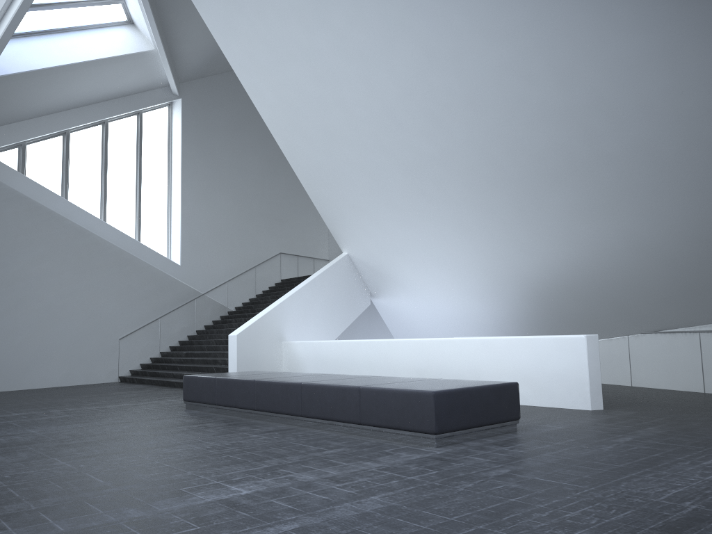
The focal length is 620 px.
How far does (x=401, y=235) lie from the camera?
1569 cm

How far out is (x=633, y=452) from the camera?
5.77 meters

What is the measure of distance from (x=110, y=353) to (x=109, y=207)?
15.1 feet

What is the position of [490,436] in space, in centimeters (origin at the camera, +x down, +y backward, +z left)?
(188, -685, -149)

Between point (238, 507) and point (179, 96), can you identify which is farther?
point (179, 96)

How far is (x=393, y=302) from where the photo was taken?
1970 centimetres

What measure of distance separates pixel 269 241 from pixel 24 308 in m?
10.2

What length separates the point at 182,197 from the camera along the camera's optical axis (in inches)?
832

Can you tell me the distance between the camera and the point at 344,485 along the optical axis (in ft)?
15.6

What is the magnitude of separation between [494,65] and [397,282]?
376 inches

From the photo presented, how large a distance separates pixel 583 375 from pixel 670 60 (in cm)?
443

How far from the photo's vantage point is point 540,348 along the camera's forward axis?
963 cm

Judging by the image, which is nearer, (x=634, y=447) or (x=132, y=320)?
(x=634, y=447)

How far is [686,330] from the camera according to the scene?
1149cm

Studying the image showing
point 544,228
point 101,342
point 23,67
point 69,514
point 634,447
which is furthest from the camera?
point 101,342

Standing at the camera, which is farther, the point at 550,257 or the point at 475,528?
the point at 550,257

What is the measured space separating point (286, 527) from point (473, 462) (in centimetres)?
232

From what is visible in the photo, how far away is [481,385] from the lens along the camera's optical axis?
6.85 meters

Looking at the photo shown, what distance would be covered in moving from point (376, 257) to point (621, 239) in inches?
319

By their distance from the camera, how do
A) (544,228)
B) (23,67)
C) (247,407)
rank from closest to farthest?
(247,407) < (544,228) < (23,67)

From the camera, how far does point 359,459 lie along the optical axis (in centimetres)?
577

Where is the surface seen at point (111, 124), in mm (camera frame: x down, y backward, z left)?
(-4571, -19723, 7818)

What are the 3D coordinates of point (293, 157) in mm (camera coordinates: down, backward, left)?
(-2847, -16028, 1618)
